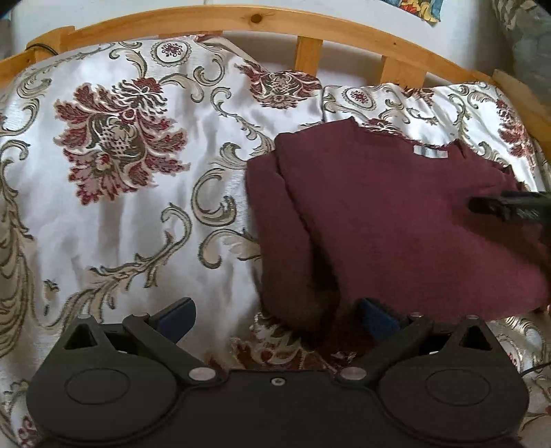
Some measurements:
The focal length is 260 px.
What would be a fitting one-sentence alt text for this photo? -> A black gripper reaches toward a dark red garment lying on a patterned fabric cover in front of a wooden rail.
Who is nearer to the camera, the floral bedspread seen at <131, 179> or pixel <385, 316>? -> pixel <385, 316>
Looking at this photo, what's the depth of pixel <149, 58>, in inches? -> 10.3
Could you work out the distance between the floral bedspread seen at <131, 179> and pixel <62, 293>, in inches? -> 4.9
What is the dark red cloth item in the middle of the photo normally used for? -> Wearing as clothing
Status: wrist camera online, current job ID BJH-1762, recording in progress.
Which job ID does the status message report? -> The status message reports job ID BJH-1762.
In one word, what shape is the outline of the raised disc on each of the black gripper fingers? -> Round
